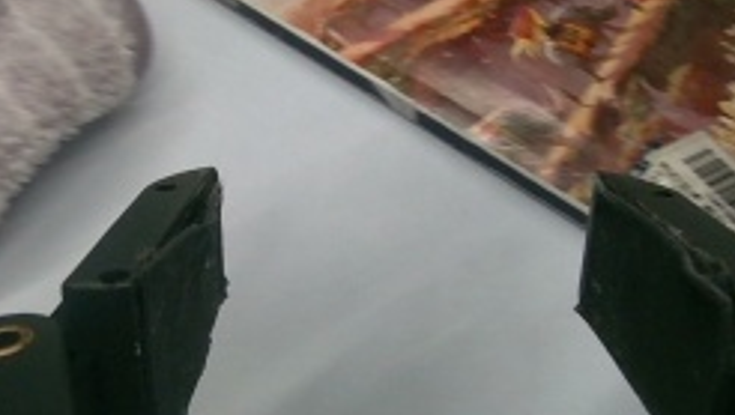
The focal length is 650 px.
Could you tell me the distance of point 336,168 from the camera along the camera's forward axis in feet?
0.52

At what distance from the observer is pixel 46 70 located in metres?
0.14

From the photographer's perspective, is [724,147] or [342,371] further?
[724,147]

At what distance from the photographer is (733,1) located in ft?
0.64

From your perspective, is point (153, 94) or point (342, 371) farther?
point (153, 94)

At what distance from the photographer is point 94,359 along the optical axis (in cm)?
6.0

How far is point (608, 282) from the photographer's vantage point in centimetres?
9.4

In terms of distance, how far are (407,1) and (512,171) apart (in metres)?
0.06

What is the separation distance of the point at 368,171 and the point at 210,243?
0.262 ft

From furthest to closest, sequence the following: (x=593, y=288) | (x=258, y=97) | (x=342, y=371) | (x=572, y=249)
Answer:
(x=258, y=97) → (x=572, y=249) → (x=342, y=371) → (x=593, y=288)

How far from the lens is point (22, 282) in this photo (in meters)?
0.14

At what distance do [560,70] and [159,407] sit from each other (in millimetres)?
143

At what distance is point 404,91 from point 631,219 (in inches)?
3.49

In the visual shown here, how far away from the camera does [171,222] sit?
72 mm

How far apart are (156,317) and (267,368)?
69 mm

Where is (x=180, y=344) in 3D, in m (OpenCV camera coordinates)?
(-0.021, 0.015, 0.071)

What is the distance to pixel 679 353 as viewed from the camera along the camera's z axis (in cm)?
7.8

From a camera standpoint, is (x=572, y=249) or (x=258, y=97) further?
(x=258, y=97)

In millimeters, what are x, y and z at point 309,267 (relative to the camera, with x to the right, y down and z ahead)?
(-13, 13, 143)

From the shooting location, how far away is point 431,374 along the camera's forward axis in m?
0.13

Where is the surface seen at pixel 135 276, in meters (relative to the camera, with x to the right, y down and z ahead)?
(-0.022, 0.006, 0.060)

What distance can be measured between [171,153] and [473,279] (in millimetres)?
78

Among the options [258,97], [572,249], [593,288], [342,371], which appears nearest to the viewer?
[593,288]
